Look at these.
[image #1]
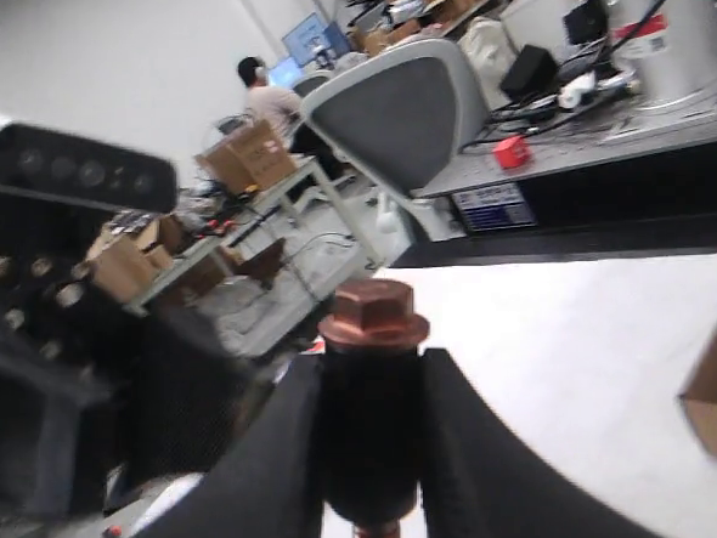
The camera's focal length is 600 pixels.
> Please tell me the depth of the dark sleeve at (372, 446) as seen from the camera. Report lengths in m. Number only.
0.108
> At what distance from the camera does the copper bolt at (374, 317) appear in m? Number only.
0.108
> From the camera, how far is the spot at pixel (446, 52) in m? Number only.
1.198
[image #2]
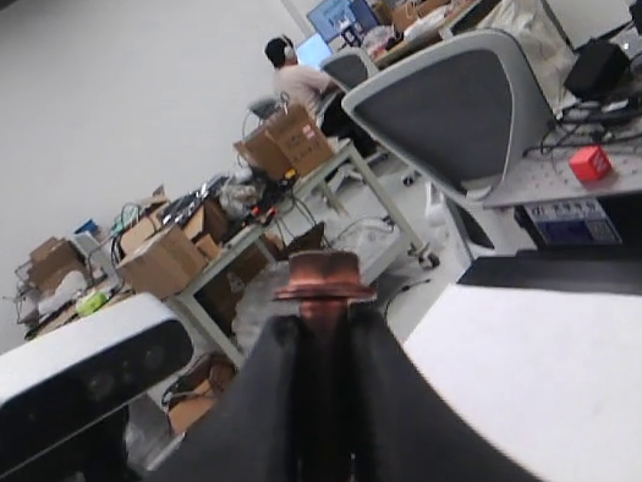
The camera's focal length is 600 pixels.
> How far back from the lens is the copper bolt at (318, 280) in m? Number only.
0.112
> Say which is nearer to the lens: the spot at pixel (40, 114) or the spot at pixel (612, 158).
spot at pixel (612, 158)
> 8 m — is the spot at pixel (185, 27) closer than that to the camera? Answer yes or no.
Yes
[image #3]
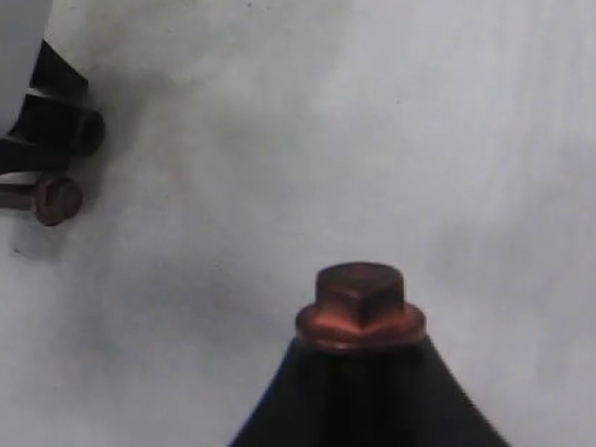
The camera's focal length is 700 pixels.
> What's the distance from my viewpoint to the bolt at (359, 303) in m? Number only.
0.100
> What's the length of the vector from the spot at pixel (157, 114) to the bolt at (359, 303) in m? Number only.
0.191
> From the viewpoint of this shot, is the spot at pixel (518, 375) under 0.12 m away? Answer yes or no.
No
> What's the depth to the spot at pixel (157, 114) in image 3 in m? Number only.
0.273
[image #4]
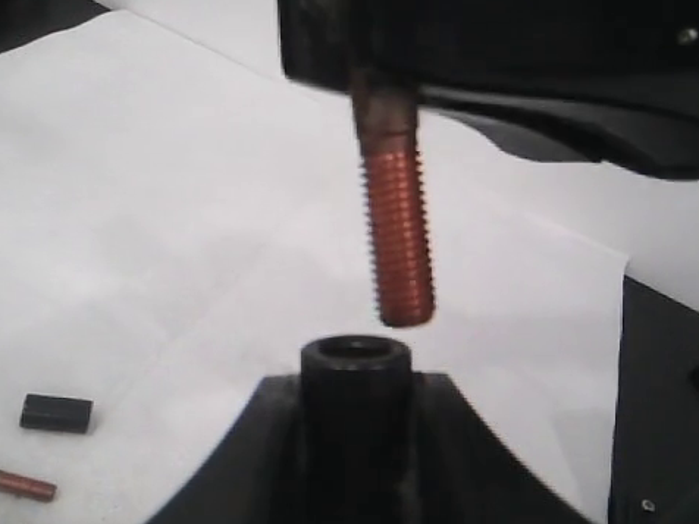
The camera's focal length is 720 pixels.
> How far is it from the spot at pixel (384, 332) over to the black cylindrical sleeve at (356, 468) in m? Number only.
0.415
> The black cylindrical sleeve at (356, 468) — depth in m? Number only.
0.106
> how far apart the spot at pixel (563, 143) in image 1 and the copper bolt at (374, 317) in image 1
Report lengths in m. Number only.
0.715
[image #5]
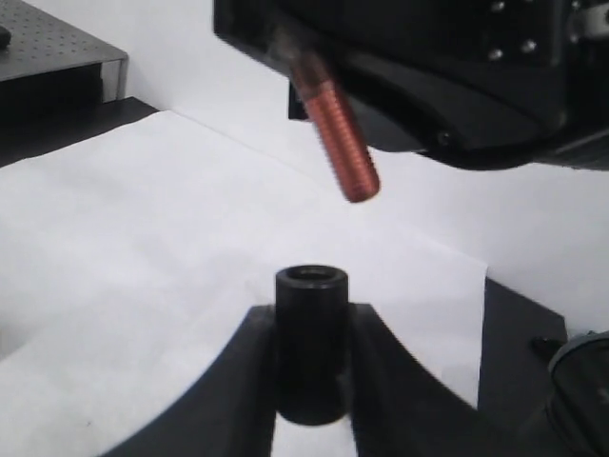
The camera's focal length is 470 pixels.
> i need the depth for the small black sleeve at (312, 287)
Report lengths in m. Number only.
0.104
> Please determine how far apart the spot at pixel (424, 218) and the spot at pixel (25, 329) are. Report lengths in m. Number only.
0.530
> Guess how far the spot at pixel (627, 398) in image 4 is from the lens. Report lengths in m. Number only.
0.558
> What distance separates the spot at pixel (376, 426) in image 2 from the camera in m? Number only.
0.092
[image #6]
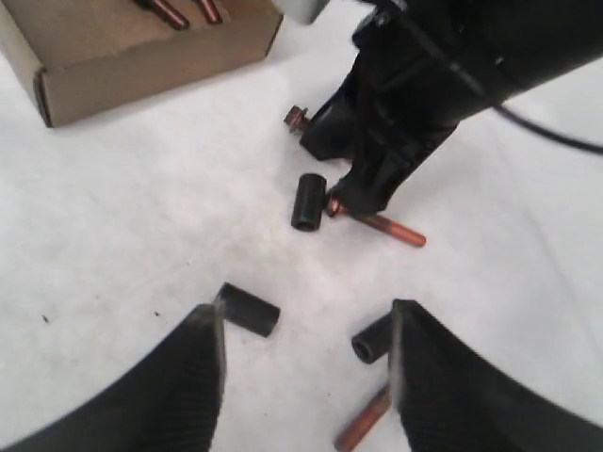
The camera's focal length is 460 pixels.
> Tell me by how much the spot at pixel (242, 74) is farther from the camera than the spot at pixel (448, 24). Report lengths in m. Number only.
0.136
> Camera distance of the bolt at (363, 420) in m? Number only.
0.255
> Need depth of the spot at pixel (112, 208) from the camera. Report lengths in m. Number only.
0.260
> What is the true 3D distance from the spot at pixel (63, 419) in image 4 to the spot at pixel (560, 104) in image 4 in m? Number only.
0.336
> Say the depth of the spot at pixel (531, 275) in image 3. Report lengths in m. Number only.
0.235
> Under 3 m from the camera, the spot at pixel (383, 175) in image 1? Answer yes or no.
Yes
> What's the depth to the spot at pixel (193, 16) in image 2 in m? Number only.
4.689
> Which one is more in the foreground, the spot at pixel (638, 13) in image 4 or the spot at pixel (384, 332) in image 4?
spot at pixel (638, 13) in image 4
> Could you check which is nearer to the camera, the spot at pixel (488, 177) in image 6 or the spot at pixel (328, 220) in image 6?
spot at pixel (328, 220) in image 6
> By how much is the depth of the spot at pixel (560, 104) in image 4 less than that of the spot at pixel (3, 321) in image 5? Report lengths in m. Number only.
0.280
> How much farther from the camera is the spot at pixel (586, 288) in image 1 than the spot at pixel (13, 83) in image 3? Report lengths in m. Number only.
0.420
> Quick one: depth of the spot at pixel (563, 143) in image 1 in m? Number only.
0.753
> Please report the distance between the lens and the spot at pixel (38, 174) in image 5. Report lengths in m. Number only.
0.560
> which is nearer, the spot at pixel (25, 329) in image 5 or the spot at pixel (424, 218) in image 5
spot at pixel (25, 329) in image 5
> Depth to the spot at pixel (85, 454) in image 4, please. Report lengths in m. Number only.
0.383
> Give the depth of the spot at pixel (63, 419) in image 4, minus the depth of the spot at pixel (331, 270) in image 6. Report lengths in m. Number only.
0.091
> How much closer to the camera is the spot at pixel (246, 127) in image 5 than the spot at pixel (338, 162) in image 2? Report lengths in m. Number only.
2.152
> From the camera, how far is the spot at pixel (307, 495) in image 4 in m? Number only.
0.110
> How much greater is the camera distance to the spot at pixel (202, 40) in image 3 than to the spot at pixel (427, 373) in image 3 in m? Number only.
0.170
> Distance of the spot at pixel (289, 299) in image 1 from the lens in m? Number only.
2.993
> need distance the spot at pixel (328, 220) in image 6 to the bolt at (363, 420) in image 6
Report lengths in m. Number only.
0.118
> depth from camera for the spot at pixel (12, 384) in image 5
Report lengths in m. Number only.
0.358
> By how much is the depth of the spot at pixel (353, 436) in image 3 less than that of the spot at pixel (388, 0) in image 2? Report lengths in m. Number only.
4.425
